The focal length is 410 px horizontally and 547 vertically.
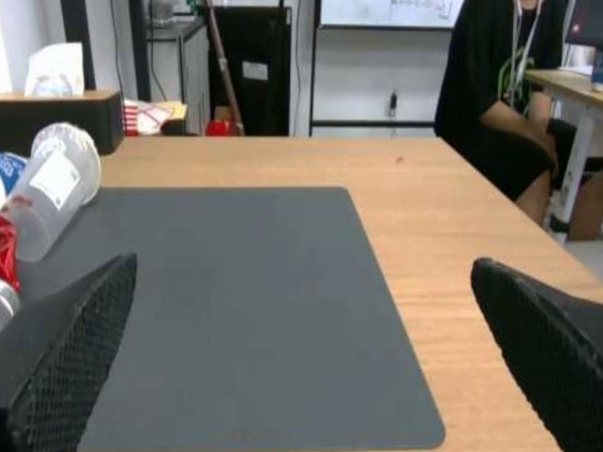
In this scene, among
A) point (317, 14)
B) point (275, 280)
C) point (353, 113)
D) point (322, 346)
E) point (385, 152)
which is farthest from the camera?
point (353, 113)

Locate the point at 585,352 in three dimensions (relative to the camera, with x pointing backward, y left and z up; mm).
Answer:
(-84, -57, -19)

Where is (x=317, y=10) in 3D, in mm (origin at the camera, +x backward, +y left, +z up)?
(-2388, -91, 930)

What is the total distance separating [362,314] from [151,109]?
1.122 metres

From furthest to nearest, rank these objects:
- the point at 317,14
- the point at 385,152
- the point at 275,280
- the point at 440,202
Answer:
the point at 317,14
the point at 385,152
the point at 440,202
the point at 275,280

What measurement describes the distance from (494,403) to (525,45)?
5.549 ft

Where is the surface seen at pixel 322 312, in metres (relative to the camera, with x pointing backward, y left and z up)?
(-0.379, -0.019, -0.060)

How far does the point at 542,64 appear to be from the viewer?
1.745 m

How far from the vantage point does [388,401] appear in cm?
29.9

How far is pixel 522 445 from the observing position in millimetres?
275

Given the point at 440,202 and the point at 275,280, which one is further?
the point at 440,202

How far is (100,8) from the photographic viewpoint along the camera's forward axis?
3.906 feet

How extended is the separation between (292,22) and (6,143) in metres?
2.181

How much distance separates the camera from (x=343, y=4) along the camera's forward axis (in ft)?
7.854

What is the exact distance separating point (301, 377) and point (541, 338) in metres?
0.234

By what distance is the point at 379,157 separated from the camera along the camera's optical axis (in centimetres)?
73.9

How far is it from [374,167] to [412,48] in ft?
7.766

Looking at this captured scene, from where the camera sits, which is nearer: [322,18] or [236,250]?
[236,250]

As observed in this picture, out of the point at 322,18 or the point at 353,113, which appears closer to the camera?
the point at 322,18

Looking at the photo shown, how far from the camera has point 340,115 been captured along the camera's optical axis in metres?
2.913

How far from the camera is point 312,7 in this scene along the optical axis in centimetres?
260.3

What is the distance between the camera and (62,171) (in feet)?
1.500

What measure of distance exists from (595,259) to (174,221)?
1.436 m
